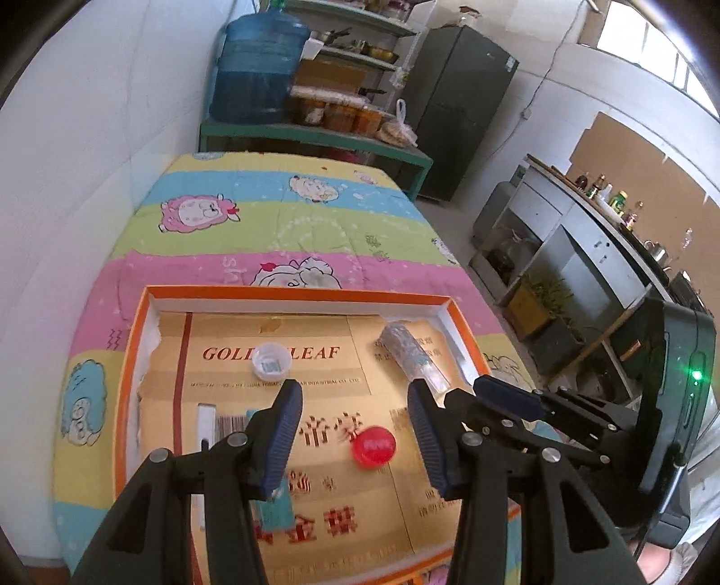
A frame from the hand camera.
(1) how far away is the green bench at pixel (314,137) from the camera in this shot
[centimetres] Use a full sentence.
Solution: Measured from the camera, the green bench at pixel (314,137) is 73.5 cm away.
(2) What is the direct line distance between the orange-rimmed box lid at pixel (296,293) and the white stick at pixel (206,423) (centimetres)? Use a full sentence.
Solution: The straight-line distance between the orange-rimmed box lid at pixel (296,293) and the white stick at pixel (206,423) is 13.2 cm.
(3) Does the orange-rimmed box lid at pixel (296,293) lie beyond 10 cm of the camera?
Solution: Yep.
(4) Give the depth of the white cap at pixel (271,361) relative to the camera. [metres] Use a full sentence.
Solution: The distance from the camera to the white cap at pixel (271,361) is 0.197 m.
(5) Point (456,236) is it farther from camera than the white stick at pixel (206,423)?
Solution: Yep.
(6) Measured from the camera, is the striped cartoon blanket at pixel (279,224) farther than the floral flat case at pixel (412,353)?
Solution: Yep.
